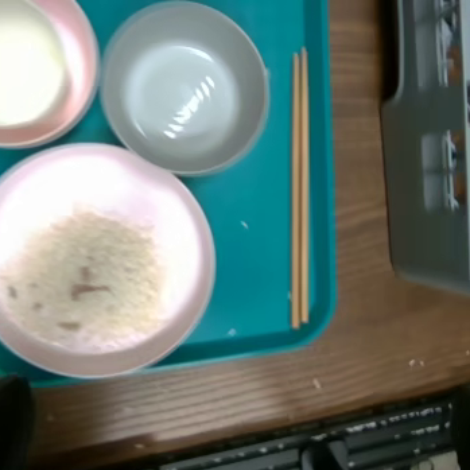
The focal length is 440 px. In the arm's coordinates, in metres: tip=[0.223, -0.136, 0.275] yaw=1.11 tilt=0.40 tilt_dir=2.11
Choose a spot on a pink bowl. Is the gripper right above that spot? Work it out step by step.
Pink bowl: at (89, 175)
Spot straight below the gripper: (169, 245)
Error right in the picture ~ -0.062 m
Error up in the picture ~ 0.057 m
Picture right, in the arm's axes = (cos(yaw), sin(yaw)) = (cos(1.11), sin(1.11)) = (0.445, 0.896)
Picture up, in the arm's axes = (-sin(yaw), cos(yaw)) = (-0.896, 0.445)
Move = error right * picture right + error up * picture up = -0.062 * (0.445, 0.896) + 0.057 * (-0.896, 0.445) = (-0.079, -0.030) m
New position = tip + move = (0.223, -0.136) + (-0.079, -0.030) = (0.144, -0.166) m
Distance to move = sqrt((-0.079)**2 + (-0.030)**2) = 0.085 m
Lined up (within 0.02 m)? 0.085 >= 0.02, so no
